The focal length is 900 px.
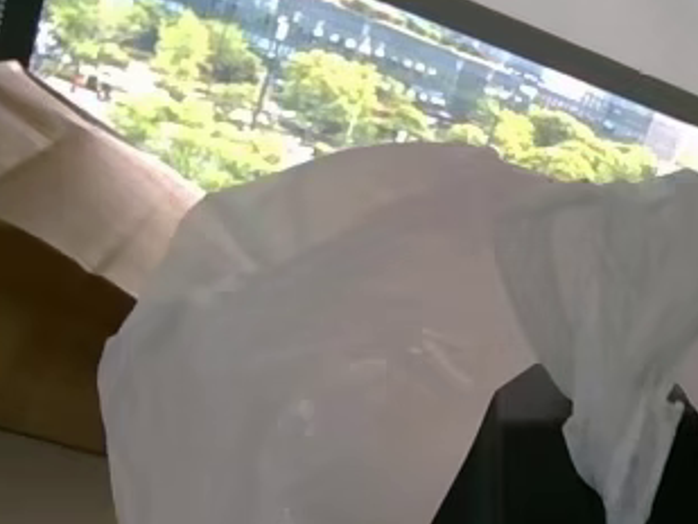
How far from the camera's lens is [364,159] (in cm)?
18.5

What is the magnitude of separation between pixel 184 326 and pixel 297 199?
39 millimetres

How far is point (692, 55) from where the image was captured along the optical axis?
730mm

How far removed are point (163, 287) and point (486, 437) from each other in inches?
4.46

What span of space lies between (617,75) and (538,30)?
8.6 cm

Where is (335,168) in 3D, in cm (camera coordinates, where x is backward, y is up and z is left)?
(-18.8, 1.9, 0.2)

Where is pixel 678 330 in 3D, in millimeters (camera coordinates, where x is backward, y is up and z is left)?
(-73, -6, -28)

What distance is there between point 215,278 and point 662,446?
0.373ft

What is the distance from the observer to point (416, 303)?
0.143 metres

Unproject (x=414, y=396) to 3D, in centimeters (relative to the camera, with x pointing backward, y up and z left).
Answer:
(-12.8, -1.9, -0.9)

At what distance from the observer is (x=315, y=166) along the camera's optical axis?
0.194m

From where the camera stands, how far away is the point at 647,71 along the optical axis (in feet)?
2.399

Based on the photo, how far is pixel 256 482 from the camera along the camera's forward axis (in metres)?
0.126

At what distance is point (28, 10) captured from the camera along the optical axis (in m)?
0.679

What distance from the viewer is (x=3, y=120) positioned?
16.62 inches

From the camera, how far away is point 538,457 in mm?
68
